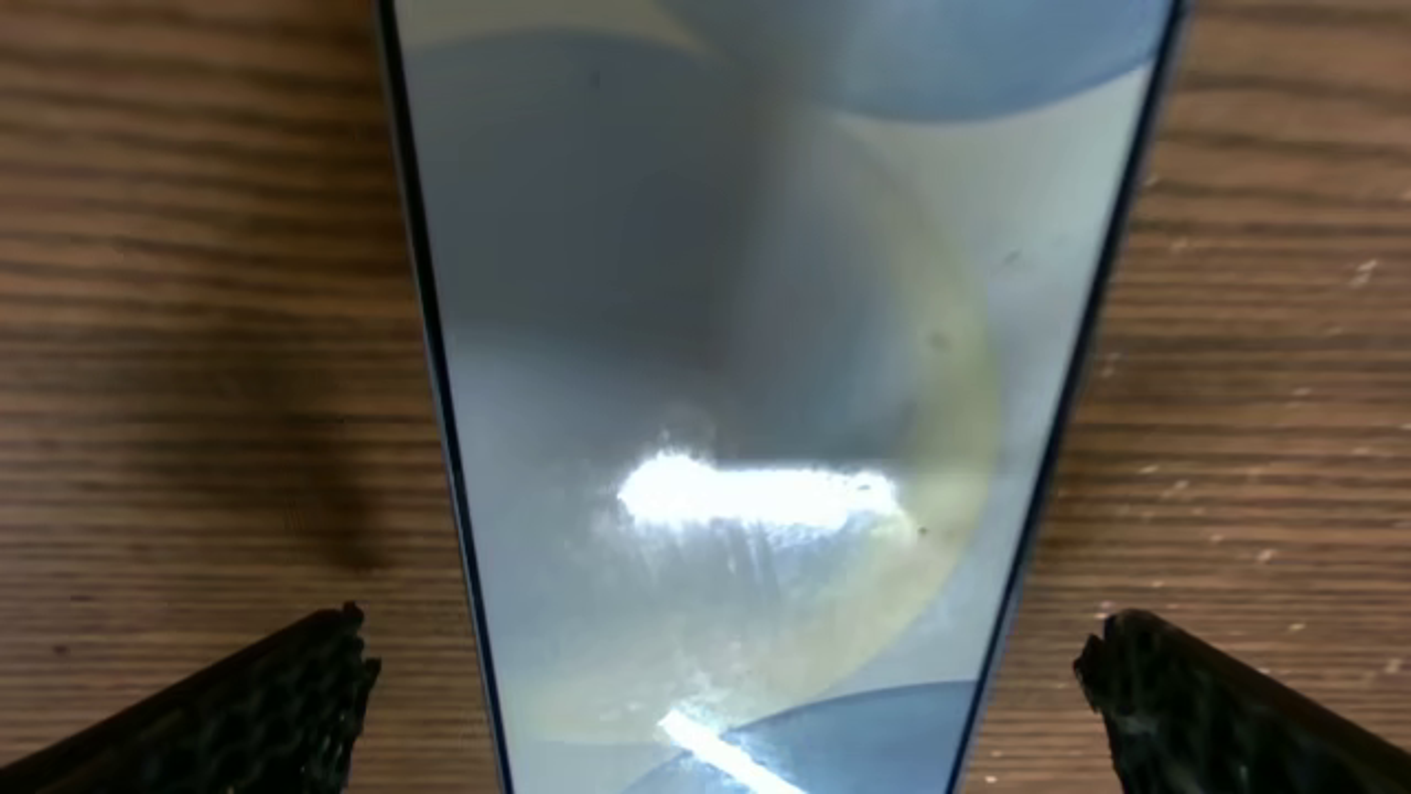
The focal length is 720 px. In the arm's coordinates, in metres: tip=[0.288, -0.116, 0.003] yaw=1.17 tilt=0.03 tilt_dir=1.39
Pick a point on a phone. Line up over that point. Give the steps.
Phone: at (766, 201)
Spot straight below the gripper: (699, 602)
Error right in the image ≈ 0.006 m
Error up in the image ≈ 0.057 m
Image right, in the arm's axes = (cos(yaw), sin(yaw)) = (cos(1.17), sin(1.17)) = (0.390, 0.921)
Image up, in the arm's axes = (-sin(yaw), cos(yaw)) = (-0.921, 0.390)
Move = error right * image right + error up * image up = 0.006 * (0.390, 0.921) + 0.057 * (-0.921, 0.390) = (-0.050, 0.028) m
New position = tip + move = (0.288, -0.116) + (-0.050, 0.028) = (0.238, -0.088) m
Length of the move = sqrt((-0.050)^2 + 0.028^2) = 0.057 m
Lined up to begin with (within 0.02 m)? 0.057 >= 0.02, so no
